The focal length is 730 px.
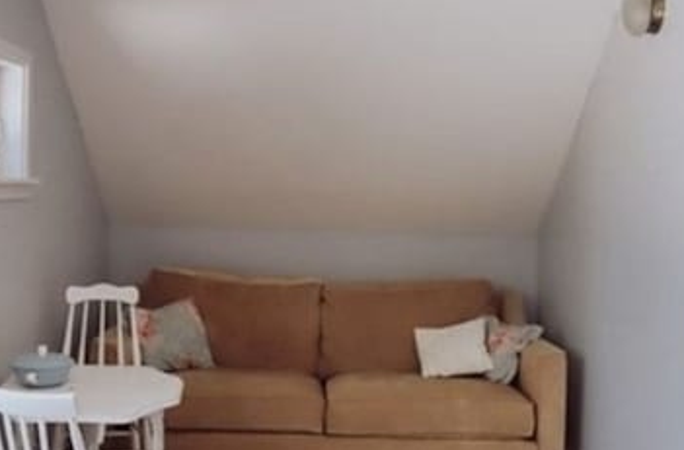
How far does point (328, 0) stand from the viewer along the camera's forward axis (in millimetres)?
3060

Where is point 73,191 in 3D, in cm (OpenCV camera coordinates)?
(-130, -16, 347)

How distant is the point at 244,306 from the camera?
3.81m

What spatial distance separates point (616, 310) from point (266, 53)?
6.06ft

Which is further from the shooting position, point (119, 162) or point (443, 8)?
point (119, 162)

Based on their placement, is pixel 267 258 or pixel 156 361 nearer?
pixel 156 361

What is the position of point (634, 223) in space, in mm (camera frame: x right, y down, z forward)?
(1125, -11, 2906)

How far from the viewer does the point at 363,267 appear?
4258 mm

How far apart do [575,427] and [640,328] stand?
2.82 ft

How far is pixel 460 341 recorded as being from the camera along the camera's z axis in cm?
367

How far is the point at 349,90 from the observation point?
343cm

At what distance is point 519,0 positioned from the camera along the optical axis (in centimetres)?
306

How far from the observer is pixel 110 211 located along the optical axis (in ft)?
13.4

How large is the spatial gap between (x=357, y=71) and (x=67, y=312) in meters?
1.72

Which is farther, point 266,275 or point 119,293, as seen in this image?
point 266,275

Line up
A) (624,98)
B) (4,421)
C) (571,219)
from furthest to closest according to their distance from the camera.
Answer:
(571,219) → (624,98) → (4,421)

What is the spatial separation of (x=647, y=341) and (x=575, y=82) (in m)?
1.23

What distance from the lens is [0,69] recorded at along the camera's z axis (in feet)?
9.07

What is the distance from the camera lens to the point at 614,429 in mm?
3077

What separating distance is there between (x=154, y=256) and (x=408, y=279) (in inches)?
57.4

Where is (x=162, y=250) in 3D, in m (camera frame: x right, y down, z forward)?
(-1.04, 0.14, 4.20)

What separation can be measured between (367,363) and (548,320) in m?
1.02

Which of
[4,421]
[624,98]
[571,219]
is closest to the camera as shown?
[4,421]
